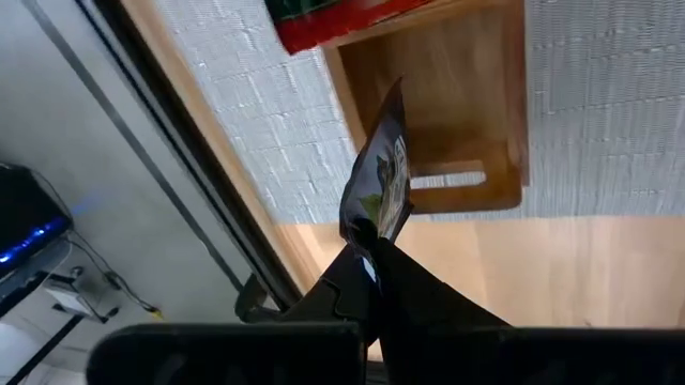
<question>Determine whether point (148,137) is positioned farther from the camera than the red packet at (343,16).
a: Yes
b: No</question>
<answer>a</answer>
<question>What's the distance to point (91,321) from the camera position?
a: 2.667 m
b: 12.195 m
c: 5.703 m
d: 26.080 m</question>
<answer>a</answer>
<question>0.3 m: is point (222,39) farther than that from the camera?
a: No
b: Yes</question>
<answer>a</answer>
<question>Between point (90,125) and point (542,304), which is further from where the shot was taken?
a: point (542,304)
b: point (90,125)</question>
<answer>b</answer>
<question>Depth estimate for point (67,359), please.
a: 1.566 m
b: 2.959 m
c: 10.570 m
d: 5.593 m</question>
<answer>b</answer>
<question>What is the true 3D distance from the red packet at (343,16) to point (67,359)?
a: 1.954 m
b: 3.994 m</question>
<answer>b</answer>
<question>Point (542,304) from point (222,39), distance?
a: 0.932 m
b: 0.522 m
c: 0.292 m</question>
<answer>c</answer>
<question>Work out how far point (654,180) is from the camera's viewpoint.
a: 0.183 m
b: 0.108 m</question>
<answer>a</answer>
